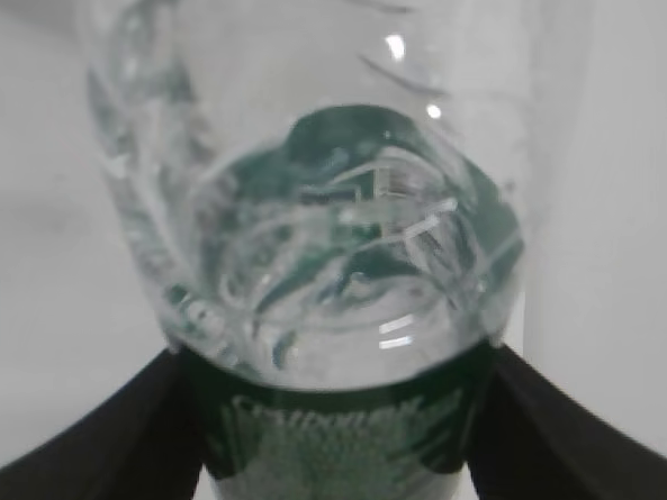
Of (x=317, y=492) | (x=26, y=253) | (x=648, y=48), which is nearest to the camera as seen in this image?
(x=317, y=492)

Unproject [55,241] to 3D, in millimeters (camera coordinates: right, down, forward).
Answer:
(-97, -3, 195)

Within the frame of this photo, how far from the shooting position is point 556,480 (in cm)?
7.4

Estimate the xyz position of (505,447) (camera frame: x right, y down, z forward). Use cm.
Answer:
(2.9, 3.3, 9.4)

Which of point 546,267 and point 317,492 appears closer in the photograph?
point 317,492

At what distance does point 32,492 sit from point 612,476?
68 millimetres

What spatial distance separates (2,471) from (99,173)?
155mm

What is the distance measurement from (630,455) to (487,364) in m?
0.03

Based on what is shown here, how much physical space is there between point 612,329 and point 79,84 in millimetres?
345

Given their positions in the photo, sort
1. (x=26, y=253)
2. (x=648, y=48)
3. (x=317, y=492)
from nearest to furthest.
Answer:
(x=317, y=492)
(x=26, y=253)
(x=648, y=48)

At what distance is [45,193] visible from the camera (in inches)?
7.60

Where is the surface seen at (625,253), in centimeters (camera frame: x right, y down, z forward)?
(19.4, 0.2, 36.8)

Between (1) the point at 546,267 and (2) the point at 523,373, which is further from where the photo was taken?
(1) the point at 546,267

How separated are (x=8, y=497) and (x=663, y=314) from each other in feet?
1.24

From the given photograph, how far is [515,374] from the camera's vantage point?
0.10 meters

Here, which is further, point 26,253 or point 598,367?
point 598,367

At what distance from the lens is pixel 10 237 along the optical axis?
0.18 metres

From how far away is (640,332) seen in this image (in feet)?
1.18

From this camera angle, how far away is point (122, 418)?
0.273 ft

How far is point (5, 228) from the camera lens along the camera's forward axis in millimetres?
184

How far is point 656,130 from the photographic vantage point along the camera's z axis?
1.176ft

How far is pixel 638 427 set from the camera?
0.35 m
